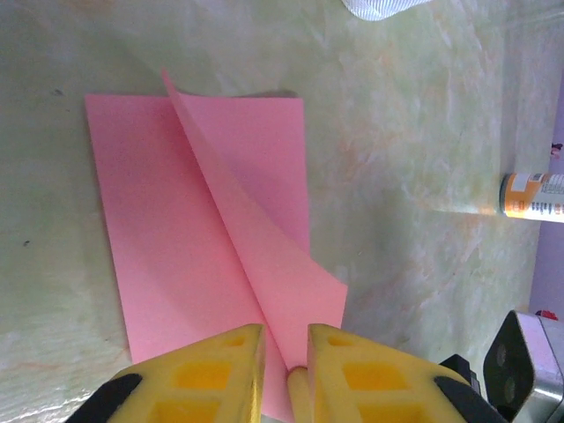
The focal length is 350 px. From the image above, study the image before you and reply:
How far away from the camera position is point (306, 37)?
174 millimetres

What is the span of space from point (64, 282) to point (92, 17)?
8.7cm

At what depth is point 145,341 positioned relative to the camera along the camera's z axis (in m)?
0.13

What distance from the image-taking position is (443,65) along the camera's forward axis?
0.908 ft

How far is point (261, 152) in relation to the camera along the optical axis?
16.3cm

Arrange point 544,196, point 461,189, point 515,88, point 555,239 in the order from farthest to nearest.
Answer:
point 555,239
point 515,88
point 544,196
point 461,189

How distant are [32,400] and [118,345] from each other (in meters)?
0.03

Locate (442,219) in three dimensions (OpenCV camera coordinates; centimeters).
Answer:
(14.2, 0.8, 30.4)

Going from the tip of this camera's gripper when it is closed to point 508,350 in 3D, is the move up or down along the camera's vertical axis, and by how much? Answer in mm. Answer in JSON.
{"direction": "down", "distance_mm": 33}

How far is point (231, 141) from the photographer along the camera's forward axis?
0.15m

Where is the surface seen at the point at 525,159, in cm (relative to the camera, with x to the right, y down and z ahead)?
(33.1, -7.0, 46.5)

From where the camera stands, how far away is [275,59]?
0.534 ft

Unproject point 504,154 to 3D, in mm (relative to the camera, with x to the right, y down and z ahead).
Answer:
(259, -66, 400)

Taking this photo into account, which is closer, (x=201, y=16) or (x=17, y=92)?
(x=17, y=92)

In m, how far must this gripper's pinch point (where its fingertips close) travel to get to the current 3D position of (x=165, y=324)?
0.07

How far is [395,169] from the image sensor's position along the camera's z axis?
0.24 metres

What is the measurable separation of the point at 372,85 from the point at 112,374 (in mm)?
203

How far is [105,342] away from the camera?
4.89 inches

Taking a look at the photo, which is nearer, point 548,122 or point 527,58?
point 527,58

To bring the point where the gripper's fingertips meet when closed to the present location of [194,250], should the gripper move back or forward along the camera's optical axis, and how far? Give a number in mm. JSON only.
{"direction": "forward", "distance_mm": 49}

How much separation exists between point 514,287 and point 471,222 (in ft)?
0.71

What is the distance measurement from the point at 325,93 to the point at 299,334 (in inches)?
4.97

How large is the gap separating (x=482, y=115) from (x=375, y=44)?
0.19 m

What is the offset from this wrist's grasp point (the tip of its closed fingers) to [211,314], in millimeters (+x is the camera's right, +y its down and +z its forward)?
(-33, 16, 58)

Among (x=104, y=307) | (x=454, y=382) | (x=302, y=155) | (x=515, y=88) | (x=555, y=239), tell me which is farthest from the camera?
(x=555, y=239)

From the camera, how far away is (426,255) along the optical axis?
290 mm
